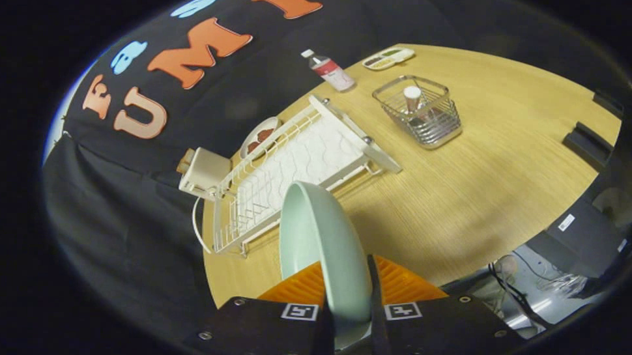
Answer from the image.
Query: Please report the distance between the lens and the plastic bottle seen at column 330, row 71. No need to be exact.
Result: The plastic bottle seen at column 330, row 71 lies at roughly 471 millimetres from the camera.
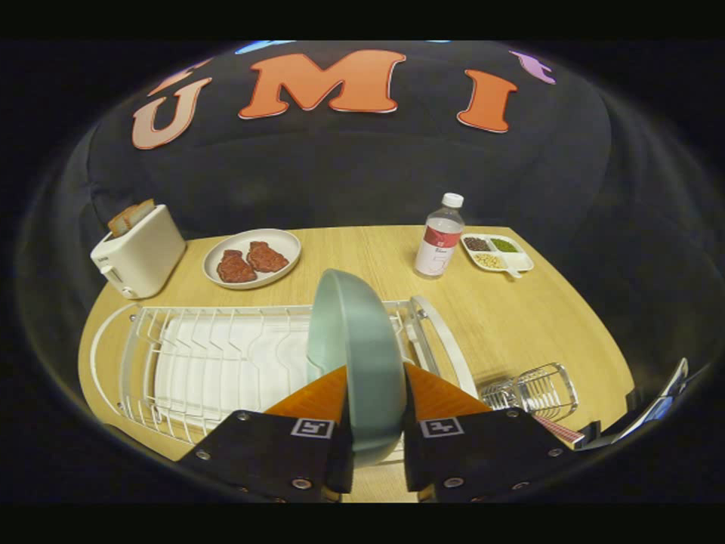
Query: Please report the distance between the lens and the white dish rack seen at column 212, row 363. No need to be exact.
Result: The white dish rack seen at column 212, row 363 lies at roughly 284 millimetres from the camera.
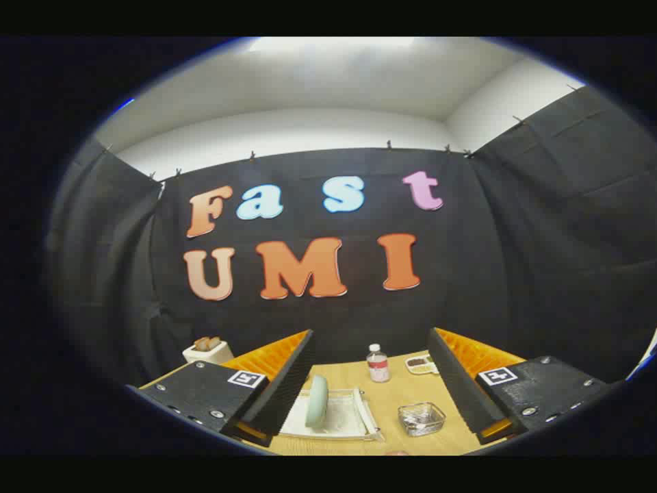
Query: Please report the distance between the lens and the rack seen at column 339, row 418. No need to be exact.
Result: The rack seen at column 339, row 418 lies at roughly 391 millimetres from the camera.
